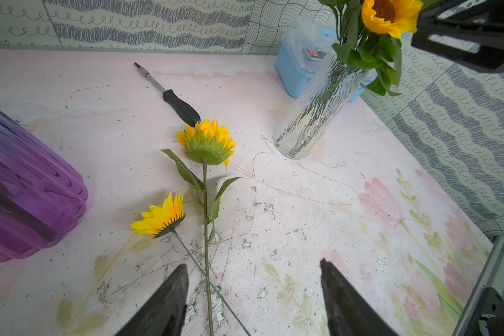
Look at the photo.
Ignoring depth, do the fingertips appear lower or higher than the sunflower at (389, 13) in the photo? lower
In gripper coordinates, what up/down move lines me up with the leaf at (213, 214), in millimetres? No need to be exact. 101 mm down
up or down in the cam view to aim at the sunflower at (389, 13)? up
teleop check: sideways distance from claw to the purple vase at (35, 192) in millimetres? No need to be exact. 200 mm to the left
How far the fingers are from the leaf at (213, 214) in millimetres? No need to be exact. about 199 mm
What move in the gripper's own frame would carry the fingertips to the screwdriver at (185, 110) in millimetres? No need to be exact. 128 mm to the left, 10 mm up and 295 mm forward
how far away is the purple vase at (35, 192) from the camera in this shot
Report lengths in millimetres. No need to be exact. about 176 mm
